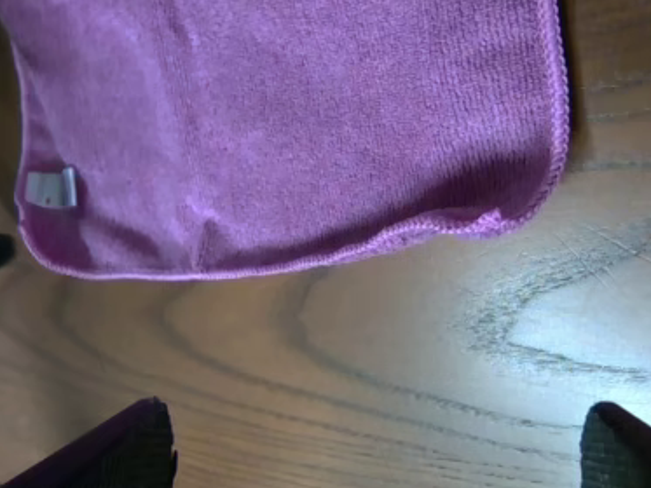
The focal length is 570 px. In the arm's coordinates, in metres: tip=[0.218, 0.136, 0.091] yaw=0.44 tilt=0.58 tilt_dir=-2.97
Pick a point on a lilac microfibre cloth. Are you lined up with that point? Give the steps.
Lilac microfibre cloth: pixel (294, 82)
Spot straight below the gripper: (547, 272)
Error right in the image: about -0.101 m
Error up in the image: about 0.056 m
Image right, in the arm's axes = (cos(yaw), sin(yaw)) = (cos(0.44), sin(0.44)) = (0.905, 0.426)
Image up, in the arm's axes = (-sin(yaw), cos(yaw)) = (-0.426, 0.905)
Move = error right * image right + error up * image up = -0.101 * (0.905, 0.426) + 0.056 * (-0.426, 0.905) = (-0.115, 0.008) m
New position = tip + move = (0.218, 0.136) + (-0.115, 0.008) = (0.103, 0.144) m
Distance to move = sqrt((-0.115)^2 + 0.008^2) = 0.115 m
Lined up (within 0.02 m)? 0.115 >= 0.02, so no
